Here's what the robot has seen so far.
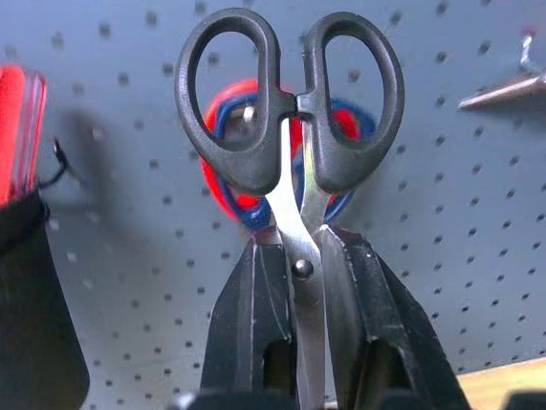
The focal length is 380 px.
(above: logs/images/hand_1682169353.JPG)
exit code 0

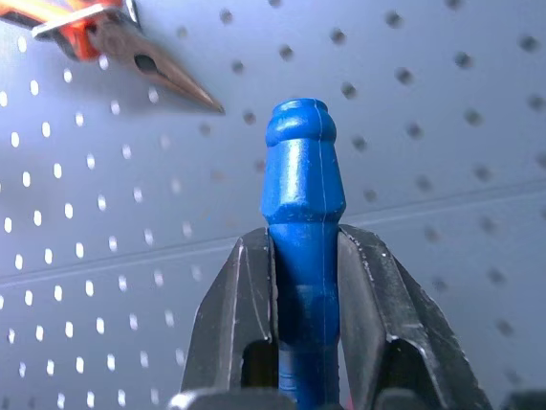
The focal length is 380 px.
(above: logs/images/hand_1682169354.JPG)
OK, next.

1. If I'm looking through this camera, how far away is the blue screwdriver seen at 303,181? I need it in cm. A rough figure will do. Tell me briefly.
Looks like 9 cm.
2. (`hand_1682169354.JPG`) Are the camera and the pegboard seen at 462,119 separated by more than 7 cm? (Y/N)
Y
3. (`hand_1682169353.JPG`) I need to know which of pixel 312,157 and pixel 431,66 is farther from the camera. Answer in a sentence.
Pixel 431,66, it's more distant.
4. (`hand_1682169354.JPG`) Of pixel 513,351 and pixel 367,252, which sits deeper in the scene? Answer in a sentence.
I'd go with pixel 513,351.
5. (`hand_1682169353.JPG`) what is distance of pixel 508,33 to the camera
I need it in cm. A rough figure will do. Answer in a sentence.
The camera is 20 cm from pixel 508,33.
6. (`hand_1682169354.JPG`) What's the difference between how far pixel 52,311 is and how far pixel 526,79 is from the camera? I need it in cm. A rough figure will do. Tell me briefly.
Just about 6 cm.
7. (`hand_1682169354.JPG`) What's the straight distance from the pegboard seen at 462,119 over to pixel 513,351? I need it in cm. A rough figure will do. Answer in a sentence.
I'd say 10 cm.
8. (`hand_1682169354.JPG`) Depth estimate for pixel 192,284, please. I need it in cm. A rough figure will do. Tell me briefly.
19 cm.
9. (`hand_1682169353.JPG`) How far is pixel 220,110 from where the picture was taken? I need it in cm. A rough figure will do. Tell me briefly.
Maybe 19 cm.
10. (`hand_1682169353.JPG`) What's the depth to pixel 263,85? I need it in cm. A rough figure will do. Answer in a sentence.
It's about 10 cm away.
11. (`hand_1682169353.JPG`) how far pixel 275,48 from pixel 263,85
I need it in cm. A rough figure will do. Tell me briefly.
About 1 cm.
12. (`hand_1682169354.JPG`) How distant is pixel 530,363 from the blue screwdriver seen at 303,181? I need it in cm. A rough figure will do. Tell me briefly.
roughly 14 cm
